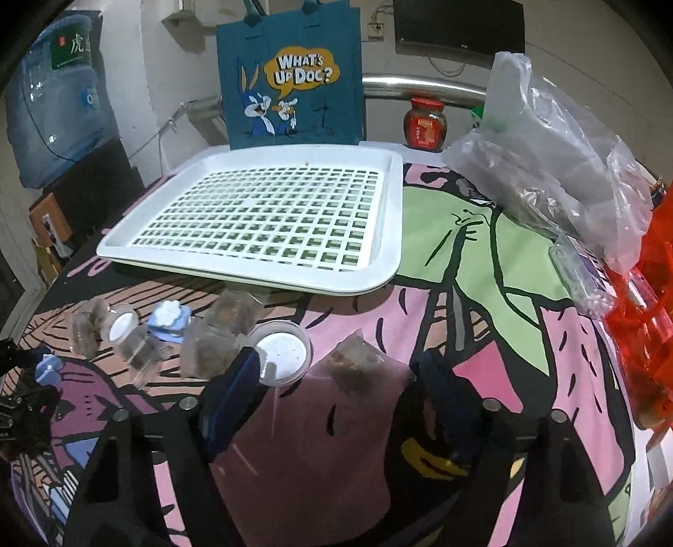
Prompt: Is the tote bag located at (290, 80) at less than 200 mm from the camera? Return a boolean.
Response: false

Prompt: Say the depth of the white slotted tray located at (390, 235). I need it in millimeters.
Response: 172 mm

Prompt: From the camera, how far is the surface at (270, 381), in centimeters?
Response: 13.9 cm

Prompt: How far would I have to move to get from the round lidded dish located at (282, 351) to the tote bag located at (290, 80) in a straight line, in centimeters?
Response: 45.0 cm

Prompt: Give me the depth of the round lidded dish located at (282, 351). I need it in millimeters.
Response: 153 mm

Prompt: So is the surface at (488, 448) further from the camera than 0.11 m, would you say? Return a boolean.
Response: false

